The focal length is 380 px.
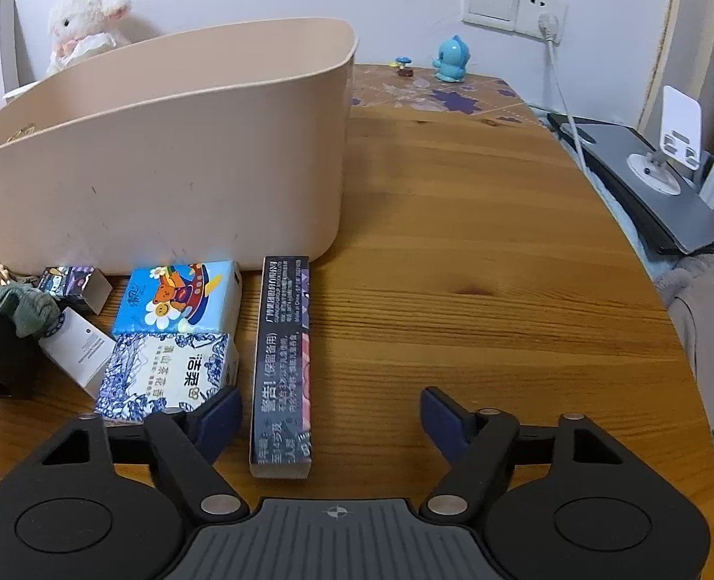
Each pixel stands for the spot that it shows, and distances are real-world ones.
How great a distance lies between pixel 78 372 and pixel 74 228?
81 millimetres

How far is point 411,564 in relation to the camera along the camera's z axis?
0.043 meters

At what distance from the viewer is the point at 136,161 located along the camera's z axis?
0.474 feet

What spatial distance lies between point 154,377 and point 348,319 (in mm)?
104

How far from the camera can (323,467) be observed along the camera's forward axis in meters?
0.152

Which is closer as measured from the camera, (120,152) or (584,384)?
(120,152)

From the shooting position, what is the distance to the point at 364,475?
0.494 feet

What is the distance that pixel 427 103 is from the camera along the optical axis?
423 mm

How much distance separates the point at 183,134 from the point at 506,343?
0.188 meters

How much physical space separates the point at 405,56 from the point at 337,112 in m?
0.473

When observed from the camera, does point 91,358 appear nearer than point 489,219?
Yes

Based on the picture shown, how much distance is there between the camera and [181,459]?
68mm

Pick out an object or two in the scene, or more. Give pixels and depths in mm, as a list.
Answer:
- phone stand [651, 180]: 413 mm
- blue figurine [451, 59]: 459 mm
- round wooden table [493, 262]: 239 mm
- long dark box [282, 349]: 165 mm

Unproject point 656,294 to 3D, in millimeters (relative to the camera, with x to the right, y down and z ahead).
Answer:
(228, 1, 227)

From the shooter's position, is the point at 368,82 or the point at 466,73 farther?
the point at 466,73

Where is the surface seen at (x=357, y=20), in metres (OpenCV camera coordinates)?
(0.007, -0.410, 0.481)

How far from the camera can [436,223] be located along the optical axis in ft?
0.859

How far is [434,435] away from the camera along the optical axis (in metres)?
0.117
